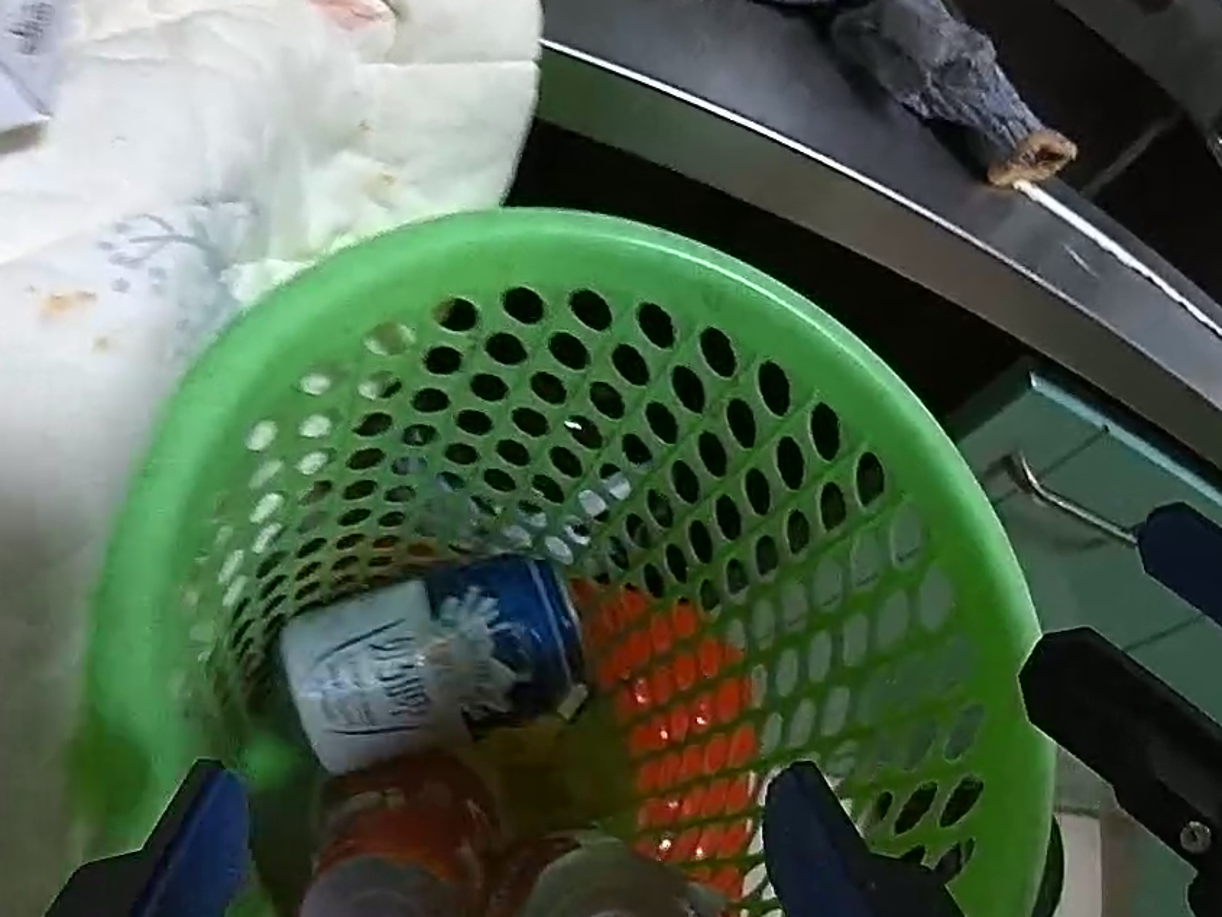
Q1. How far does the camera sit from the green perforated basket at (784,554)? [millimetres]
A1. 328 millimetres

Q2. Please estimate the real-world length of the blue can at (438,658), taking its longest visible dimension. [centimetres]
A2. 11 centimetres

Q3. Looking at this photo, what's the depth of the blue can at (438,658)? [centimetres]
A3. 32 centimetres

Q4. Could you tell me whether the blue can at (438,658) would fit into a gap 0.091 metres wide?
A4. yes

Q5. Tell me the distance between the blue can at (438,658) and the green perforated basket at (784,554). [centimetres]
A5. 14 centimetres

